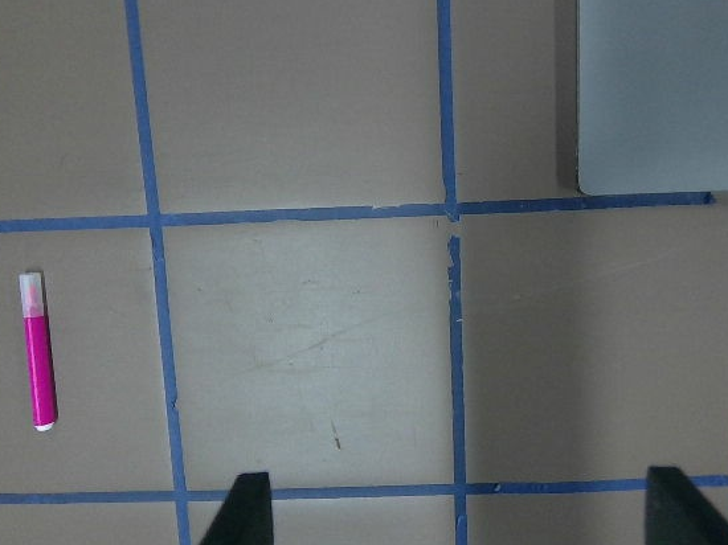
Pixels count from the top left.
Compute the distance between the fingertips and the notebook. about 411 mm
